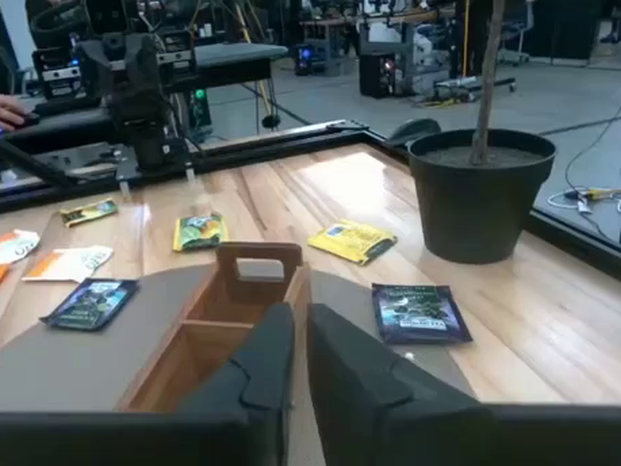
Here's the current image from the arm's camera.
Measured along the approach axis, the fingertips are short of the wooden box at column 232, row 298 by 23.4 cm.
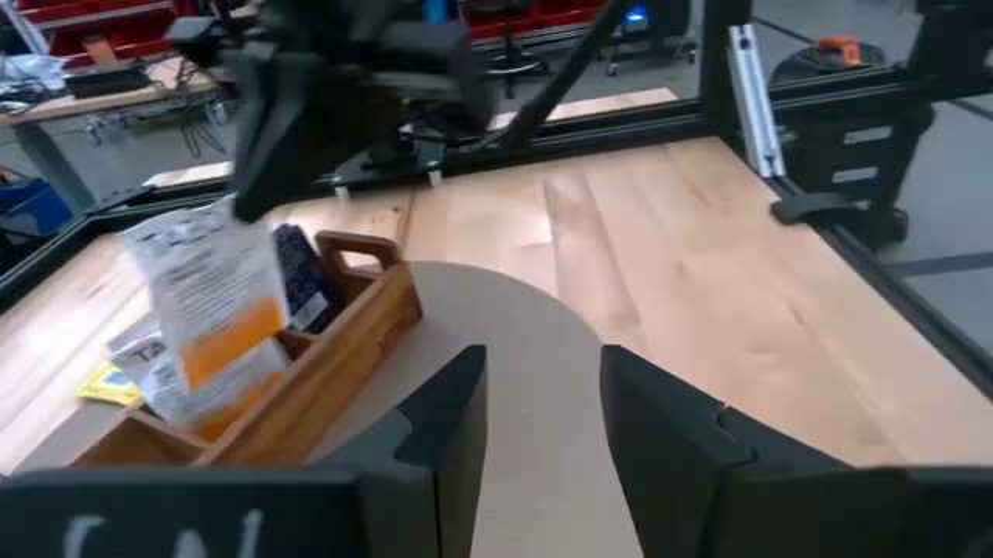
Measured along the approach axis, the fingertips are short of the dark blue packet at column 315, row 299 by 23.0 cm.
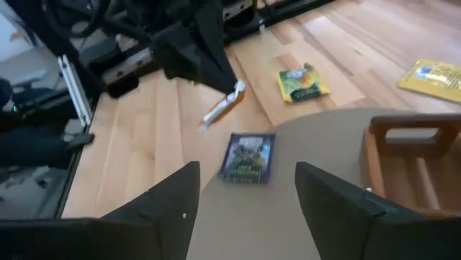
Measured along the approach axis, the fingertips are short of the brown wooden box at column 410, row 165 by 11.1 cm.
